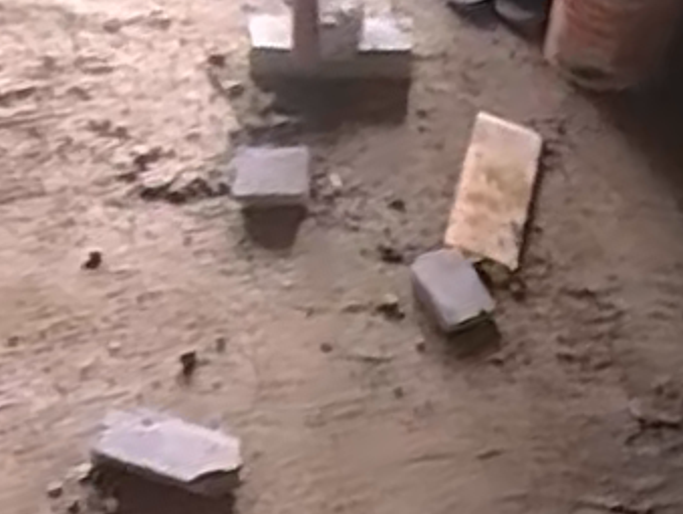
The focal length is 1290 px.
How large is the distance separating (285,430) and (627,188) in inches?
23.23

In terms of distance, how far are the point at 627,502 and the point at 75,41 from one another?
1045 millimetres

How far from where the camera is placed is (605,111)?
1.843 meters

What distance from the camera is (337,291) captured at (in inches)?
65.80

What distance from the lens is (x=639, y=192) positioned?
1.776m

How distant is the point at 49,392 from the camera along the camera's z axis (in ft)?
5.169

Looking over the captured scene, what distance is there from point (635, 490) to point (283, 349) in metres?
0.451

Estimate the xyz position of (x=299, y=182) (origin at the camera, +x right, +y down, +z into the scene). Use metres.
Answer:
(-0.058, -0.103, 1.768)

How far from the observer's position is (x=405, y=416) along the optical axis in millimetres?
1574

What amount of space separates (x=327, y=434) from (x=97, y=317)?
334 mm

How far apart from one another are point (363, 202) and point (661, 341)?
1.404ft

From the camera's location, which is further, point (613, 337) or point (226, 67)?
point (226, 67)

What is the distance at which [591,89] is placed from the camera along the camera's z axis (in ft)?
6.078

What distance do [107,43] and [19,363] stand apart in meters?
0.584

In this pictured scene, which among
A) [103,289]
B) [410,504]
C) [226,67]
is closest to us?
[410,504]

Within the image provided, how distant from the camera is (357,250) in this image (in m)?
1.708

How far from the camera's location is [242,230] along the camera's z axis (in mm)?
1730

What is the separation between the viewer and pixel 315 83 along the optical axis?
183.6 centimetres

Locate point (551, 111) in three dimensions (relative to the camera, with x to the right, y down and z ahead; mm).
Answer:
(298, -207, 1853)

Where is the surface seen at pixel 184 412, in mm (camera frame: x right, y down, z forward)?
(-191, 189, 1565)

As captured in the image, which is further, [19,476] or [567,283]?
[567,283]

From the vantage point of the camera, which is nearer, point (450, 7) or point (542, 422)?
point (542, 422)

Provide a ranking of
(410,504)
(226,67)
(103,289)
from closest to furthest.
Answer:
(410,504) < (103,289) < (226,67)
